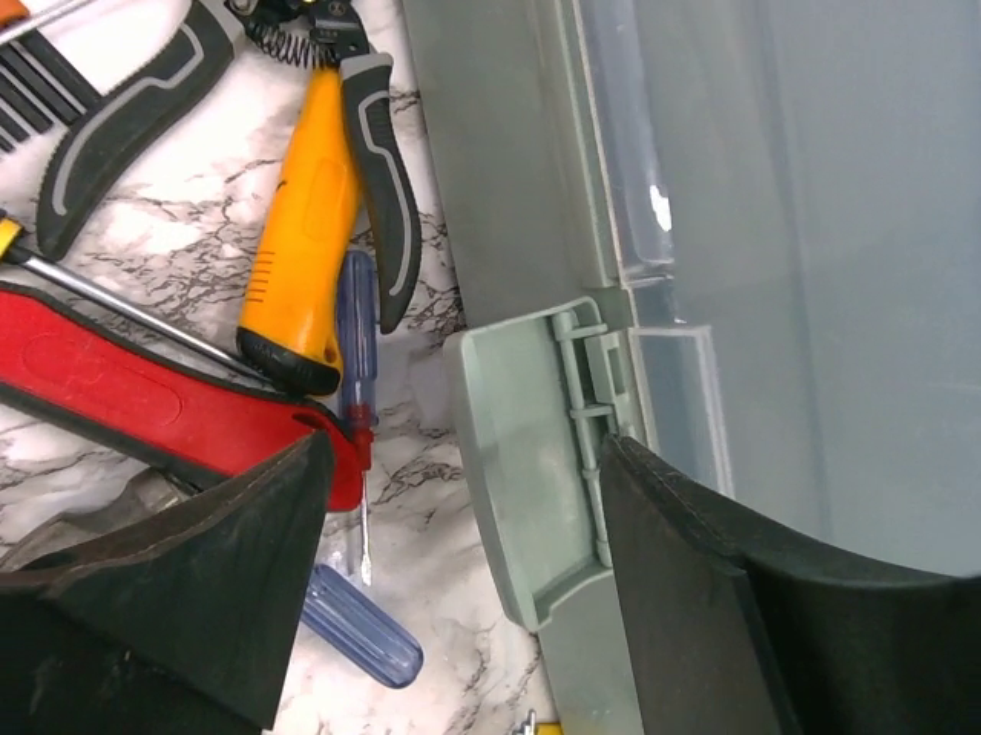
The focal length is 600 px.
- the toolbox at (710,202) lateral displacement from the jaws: Right: 7.2 cm.
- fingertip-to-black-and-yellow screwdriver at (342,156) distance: 13.2 cm.
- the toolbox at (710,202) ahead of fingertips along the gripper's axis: 7.6 cm.
